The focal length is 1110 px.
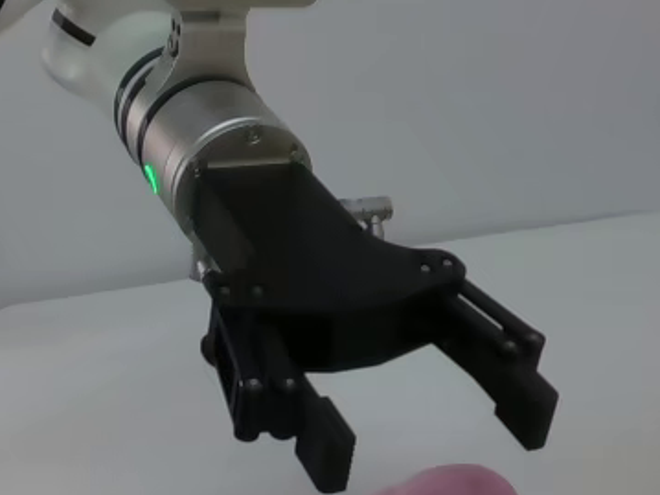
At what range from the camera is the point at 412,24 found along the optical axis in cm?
84.6

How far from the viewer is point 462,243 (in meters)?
0.90

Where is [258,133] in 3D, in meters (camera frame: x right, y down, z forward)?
(-0.026, -0.041, 0.399)

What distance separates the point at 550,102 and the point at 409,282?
1.912 feet

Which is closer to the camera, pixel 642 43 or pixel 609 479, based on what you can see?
pixel 609 479

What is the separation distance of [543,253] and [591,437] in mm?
302

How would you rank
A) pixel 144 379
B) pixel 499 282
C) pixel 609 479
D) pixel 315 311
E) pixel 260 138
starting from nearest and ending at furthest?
pixel 315 311 → pixel 260 138 → pixel 609 479 → pixel 144 379 → pixel 499 282

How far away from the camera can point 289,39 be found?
834 millimetres

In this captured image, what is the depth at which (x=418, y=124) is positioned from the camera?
2.862 feet

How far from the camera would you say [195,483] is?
1.815 ft

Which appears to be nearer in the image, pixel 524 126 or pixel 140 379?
pixel 140 379

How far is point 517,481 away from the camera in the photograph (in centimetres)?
53.2

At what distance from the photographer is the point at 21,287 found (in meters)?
0.85

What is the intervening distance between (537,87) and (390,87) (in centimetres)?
11.9

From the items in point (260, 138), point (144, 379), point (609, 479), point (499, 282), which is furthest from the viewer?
point (499, 282)

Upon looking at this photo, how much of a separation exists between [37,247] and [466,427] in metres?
0.40

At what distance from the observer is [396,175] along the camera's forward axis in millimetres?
882

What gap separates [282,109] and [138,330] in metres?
0.21

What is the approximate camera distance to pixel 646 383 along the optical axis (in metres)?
0.62

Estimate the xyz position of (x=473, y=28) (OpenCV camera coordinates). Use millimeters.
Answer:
(111, -169, 855)

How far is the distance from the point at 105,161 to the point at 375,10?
235 mm

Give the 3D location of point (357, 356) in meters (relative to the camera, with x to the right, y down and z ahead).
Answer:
(0.008, 0.032, 0.333)

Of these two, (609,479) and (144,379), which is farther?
(144,379)
